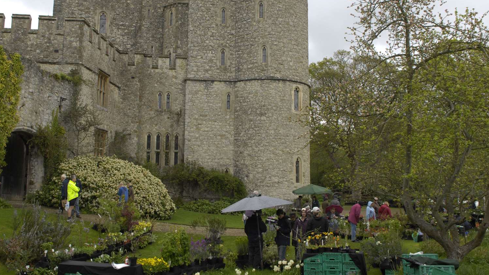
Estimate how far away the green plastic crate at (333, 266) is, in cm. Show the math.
Edge pixels: (323, 265), (342, 266)
Real span ~ 33.0 cm
Apparent span = sqrt((342 - 323)**2 + (266 - 265)**2) = 19 px
Focal length ~ 500 px
Distance from the camera = focal length * real span / apparent span = 500 * 33.0 / 19 = 868.4 cm
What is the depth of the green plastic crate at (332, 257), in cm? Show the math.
Edge pixels: (322, 257), (341, 257)
Real span ~ 33.4 cm
Apparent span = 341 - 322 = 19 px
Distance from the camera = focal length * real span / apparent span = 500 * 33.4 / 19 = 878.9 cm
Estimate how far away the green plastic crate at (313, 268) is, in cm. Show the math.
Edge pixels: (303, 268), (322, 266)
Real span ~ 33.6 cm
Apparent span = sqrt((322 - 303)**2 + (268 - 266)**2) = 19 px
Distance from the camera = focal length * real span / apparent span = 500 * 33.6 / 19 = 884.2 cm
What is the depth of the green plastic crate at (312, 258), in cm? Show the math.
Edge pixels: (303, 259), (322, 258)
Real span ~ 32.5 cm
Apparent span = sqrt((322 - 303)**2 + (259 - 258)**2) = 19 px
Distance from the camera = focal length * real span / apparent span = 500 * 32.5 / 19 = 855.3 cm
